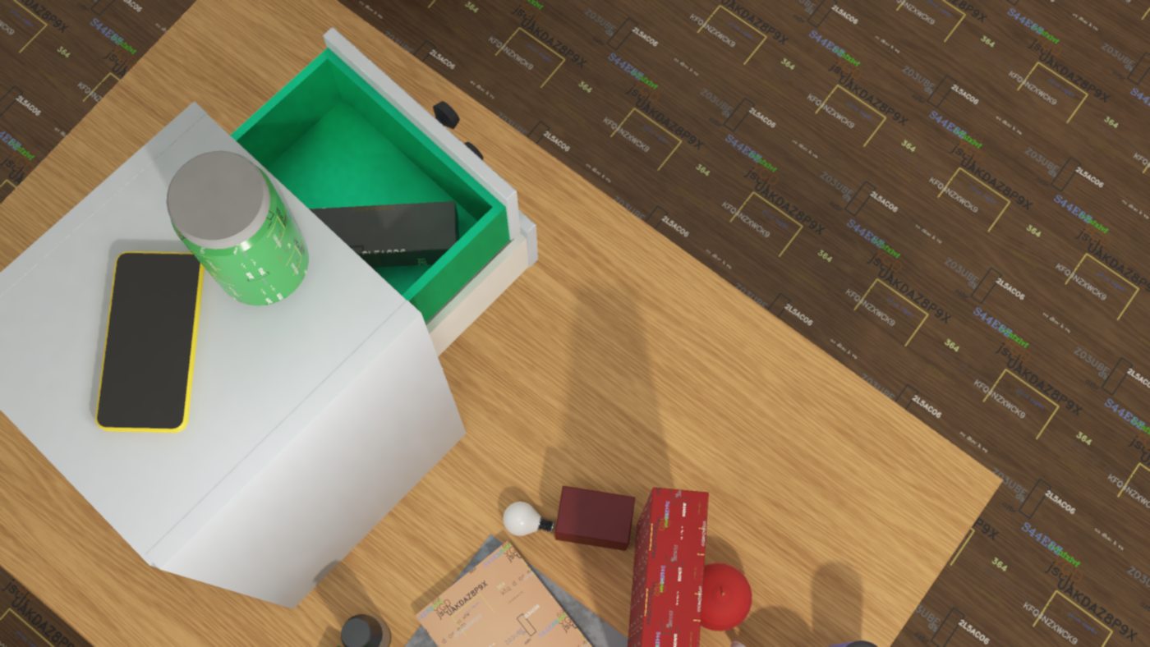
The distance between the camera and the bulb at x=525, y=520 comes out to 145 cm.
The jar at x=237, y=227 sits 90 cm from the camera.
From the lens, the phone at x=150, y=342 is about 102 cm away.
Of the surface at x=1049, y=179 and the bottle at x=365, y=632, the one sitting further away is the surface at x=1049, y=179.
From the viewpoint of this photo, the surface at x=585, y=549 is 148 cm away.
